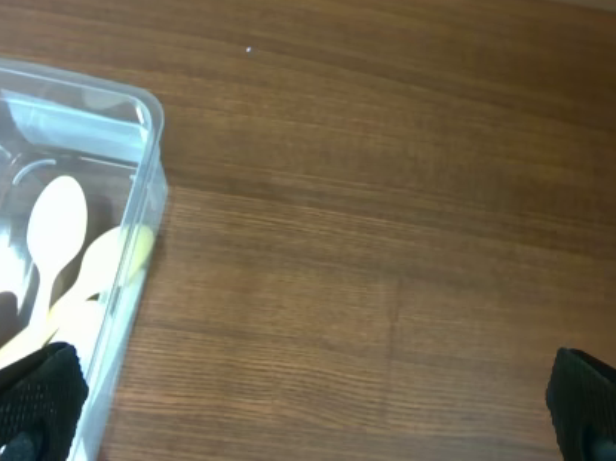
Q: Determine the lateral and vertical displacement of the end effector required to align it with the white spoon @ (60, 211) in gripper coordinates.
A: Left 169 millimeters, down 71 millimeters.
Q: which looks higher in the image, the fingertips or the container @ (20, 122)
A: The container @ (20, 122).
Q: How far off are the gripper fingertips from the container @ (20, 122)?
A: 300 millimeters.
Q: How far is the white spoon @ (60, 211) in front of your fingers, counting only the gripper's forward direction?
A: 209 millimeters.
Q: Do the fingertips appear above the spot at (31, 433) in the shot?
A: Yes.
